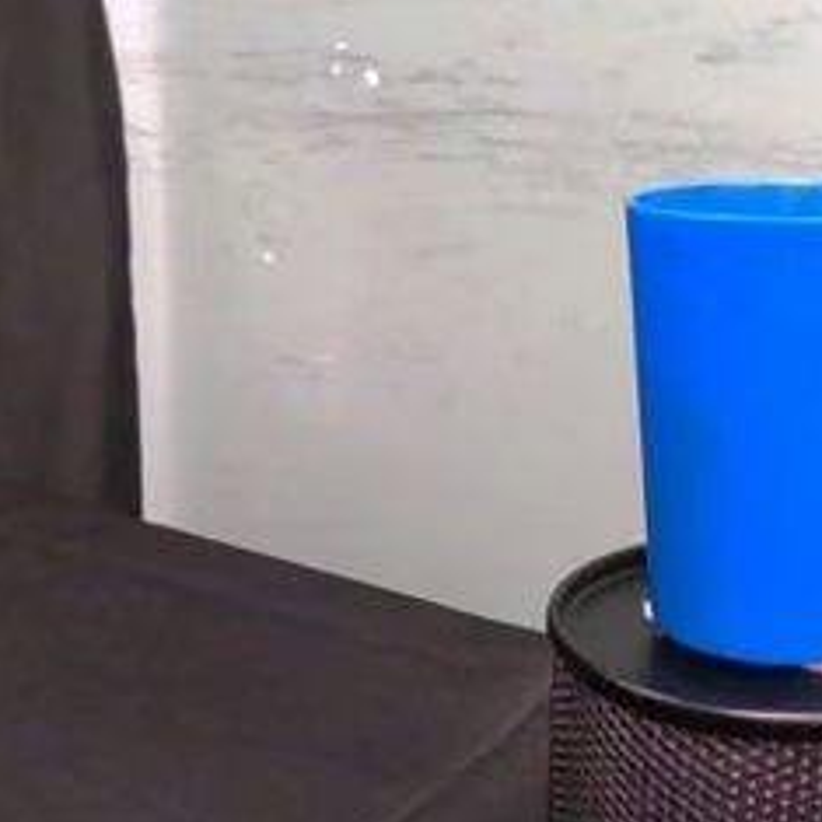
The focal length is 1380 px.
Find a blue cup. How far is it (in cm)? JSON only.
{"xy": [802, 421], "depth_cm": 23.2}
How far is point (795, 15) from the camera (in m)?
0.670
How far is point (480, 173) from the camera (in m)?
0.806
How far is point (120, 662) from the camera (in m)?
0.501
